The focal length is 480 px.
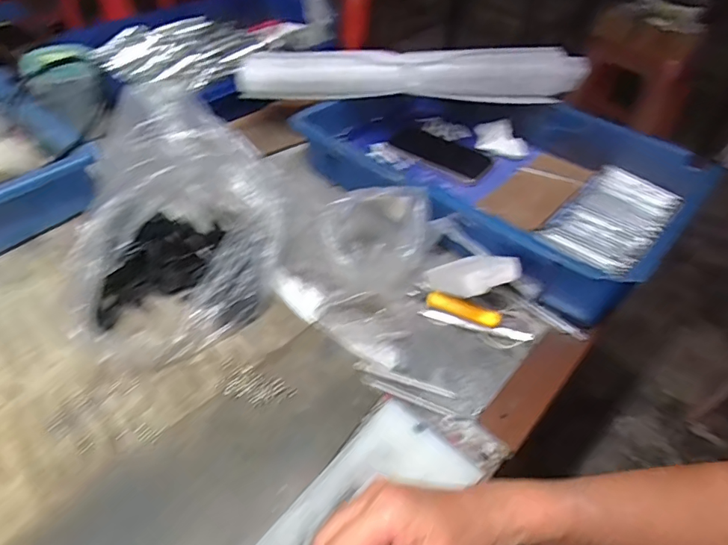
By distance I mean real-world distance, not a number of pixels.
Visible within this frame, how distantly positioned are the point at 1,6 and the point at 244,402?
6.804ft

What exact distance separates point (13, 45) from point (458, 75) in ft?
6.710

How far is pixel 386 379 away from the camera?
42.5 cm

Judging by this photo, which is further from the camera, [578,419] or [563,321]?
[578,419]

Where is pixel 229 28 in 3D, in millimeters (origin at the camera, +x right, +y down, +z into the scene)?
(-211, -383, 756)

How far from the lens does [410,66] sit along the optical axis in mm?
603

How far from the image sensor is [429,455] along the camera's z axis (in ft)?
1.225

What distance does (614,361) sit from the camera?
1.198m

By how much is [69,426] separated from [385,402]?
0.838 feet

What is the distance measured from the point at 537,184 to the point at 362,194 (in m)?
0.253

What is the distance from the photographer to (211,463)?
1.202 ft

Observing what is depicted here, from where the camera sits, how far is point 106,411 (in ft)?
1.302

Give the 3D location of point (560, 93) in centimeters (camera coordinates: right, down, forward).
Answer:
(24.9, -22.7, 61.0)

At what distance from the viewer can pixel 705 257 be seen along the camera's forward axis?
1.383 meters

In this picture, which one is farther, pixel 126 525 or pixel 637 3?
pixel 637 3

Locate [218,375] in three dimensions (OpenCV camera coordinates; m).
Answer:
(-0.128, 0.091, 0.424)

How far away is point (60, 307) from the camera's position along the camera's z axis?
46.4 centimetres

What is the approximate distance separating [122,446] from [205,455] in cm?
6.8

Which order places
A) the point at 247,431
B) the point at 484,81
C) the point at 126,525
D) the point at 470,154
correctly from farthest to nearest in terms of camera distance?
1. the point at 470,154
2. the point at 484,81
3. the point at 247,431
4. the point at 126,525

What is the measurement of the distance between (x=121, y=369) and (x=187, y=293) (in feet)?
0.304

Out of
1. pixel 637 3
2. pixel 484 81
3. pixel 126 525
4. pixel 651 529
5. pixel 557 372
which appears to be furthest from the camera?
pixel 637 3

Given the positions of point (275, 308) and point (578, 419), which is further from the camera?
point (578, 419)

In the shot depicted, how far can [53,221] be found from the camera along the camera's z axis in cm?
51.6
